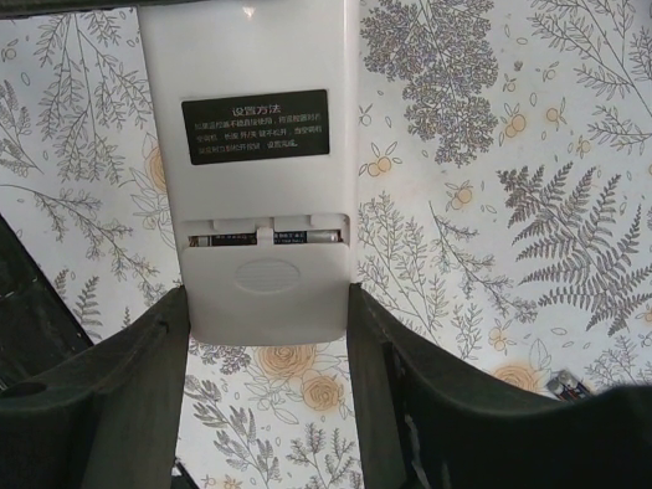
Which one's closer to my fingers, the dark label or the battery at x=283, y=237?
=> The battery, it's closer.
